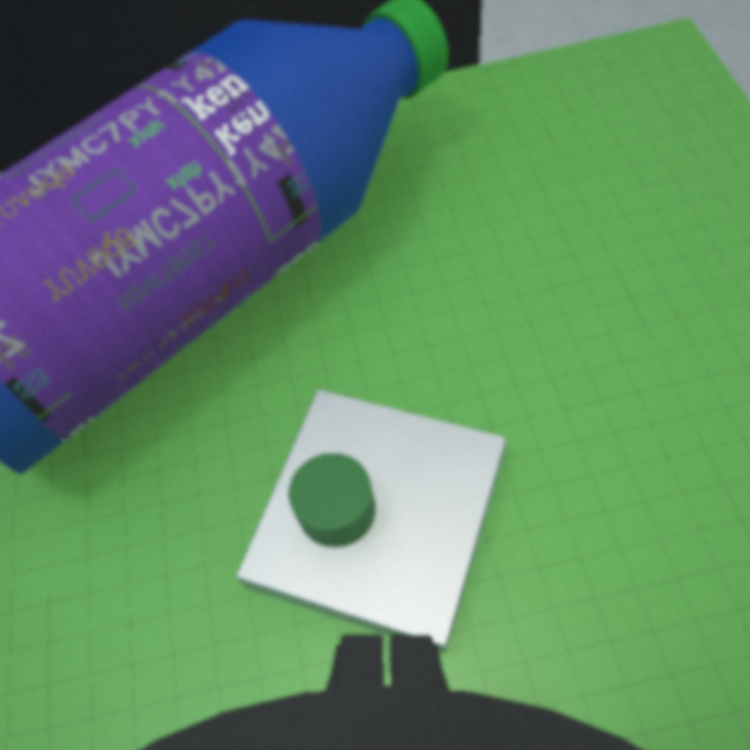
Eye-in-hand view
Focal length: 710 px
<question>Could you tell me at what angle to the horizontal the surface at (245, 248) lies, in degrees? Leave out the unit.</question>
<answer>81</answer>
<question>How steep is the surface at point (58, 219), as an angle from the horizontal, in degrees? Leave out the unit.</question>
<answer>22</answer>
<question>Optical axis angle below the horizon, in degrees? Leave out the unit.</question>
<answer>57</answer>
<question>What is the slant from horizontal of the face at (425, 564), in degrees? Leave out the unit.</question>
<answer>0</answer>
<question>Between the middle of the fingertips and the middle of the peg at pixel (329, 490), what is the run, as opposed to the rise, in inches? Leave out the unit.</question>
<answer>2.2</answer>
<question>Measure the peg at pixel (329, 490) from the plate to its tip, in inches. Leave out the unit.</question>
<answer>0.6</answer>
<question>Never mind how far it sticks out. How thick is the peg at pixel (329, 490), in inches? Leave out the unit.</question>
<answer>0.9</answer>
